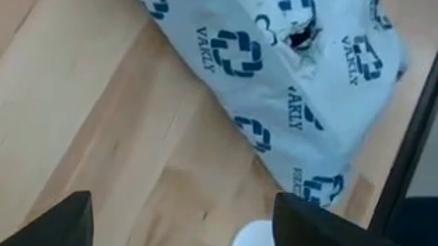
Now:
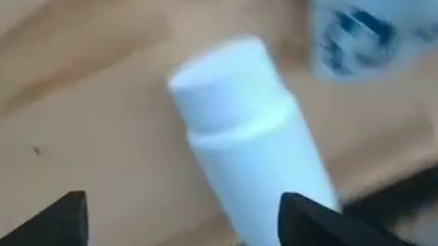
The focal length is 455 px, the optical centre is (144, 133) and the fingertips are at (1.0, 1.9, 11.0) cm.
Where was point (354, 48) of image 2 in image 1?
[324, 195]
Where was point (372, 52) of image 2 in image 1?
[333, 191]
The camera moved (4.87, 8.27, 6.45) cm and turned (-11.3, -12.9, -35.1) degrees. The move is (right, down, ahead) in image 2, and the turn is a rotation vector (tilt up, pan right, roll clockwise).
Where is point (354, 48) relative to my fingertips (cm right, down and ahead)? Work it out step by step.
Same point in image 1: (324, 195)
Lens distortion: small
Without the rotation = (324, 195) rotated by (11.3, 12.9, 35.1) degrees = (391, 243)
Shift in y = 243 − 48 = 195 px
Pixels from centre = 243 − 133 = 110 px
Depth = (focal length × move down − pixels from centre × move ahead) ÷ shift = (455 × 8.27 − 110 × 6.45) ÷ 195 = (3762.85 − 709.5) ÷ 195 = 3053.35 ÷ 195 = 15.7 cm
Right of the camera = (x − centre x) × depth ÷ focal length = (354 − 144) × 15.7 ÷ 455 = 7.2 cm
Down from the camera = (y − centre y) × depth ÷ focal length = (48 − 133) × 15.7 ÷ 455 = -2.9 cm
From the fingertips = (right, down, depth) − fingertips = (7.2, -2.9, 15.7) − (1.0, 1.9, 11.0) = (6.2, -4.8, 4.7) cm
Between the fingers? no
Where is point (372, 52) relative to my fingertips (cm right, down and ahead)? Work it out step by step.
Same point in image 1: (333, 191)
Lens distortion: small
Without the rotation = (333, 191) rotated by (11.3, 12.9, 35.1) degrees = (403, 246)
Shift in y = 246 − 52 = 194 px
Pixels from centre = 246 − 133 = 113 px
Depth = (focal length × move down − pixels from centre × move ahead) ÷ shift = (455 × 8.27 − 113 × 6.45) ÷ 194 = (3762.85 − 728.85) ÷ 194 = 3034 ÷ 194 = 15.6 cm
Right of the camera = (x − centre x) × depth ÷ focal length = (372 − 144) × 15.6 ÷ 455 = 7.8 cm
Down from the camera = (y − centre y) × depth ÷ focal length = (52 − 133) × 15.6 ÷ 455 = -2.8 cm
From the fingertips = (right, down, depth) − fingertips = (7.8, -2.8, 15.6) − (1.0, 1.9, 11.0) = (6.8, -4.7, 4.6) cm
Between the fingers? no
